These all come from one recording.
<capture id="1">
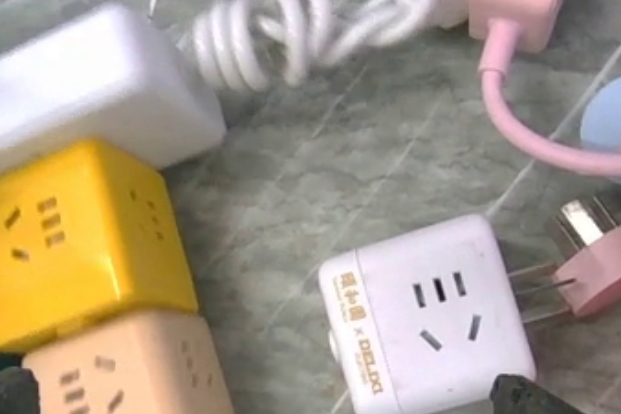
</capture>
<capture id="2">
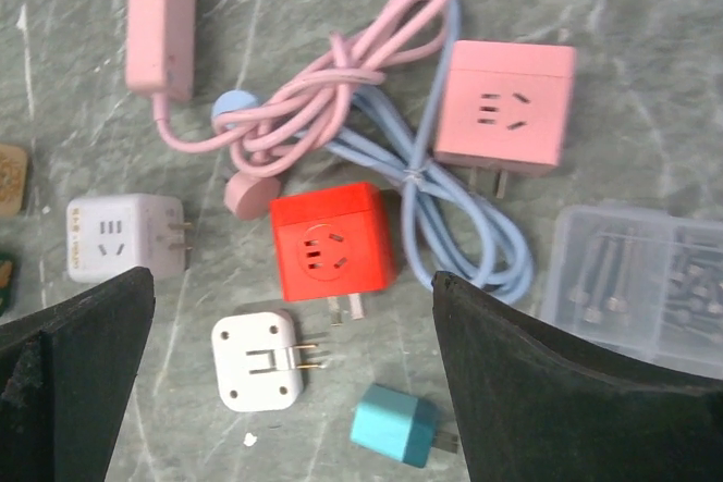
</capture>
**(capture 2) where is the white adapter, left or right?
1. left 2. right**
1

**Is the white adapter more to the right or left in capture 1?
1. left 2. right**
2

